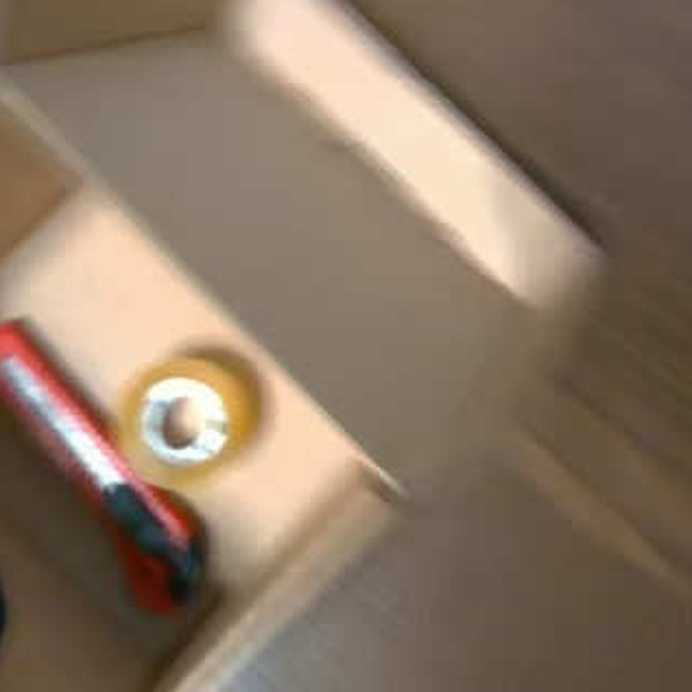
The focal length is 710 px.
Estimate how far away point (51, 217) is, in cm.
31.6
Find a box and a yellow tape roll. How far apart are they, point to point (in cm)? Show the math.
Box: at (201, 182), depth ≈ 24.1 cm
Yellow tape roll: at (193, 402), depth ≈ 30.2 cm
Difference in the image plane ≈ 8.2 cm
Depth difference = 30.2 − 24.1 = 6.1 cm
Distance = √(difference in the image plane² + depth difference²) = √(8.2² + 6.1²) = 10.2 cm
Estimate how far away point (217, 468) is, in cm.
30.0
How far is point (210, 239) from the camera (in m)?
0.227
